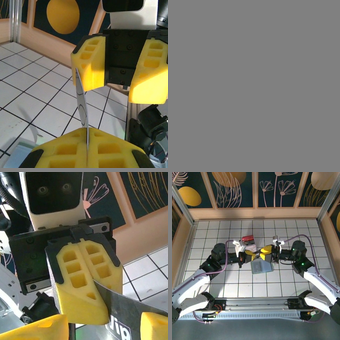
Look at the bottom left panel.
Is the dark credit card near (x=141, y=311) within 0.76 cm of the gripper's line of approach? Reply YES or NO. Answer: NO
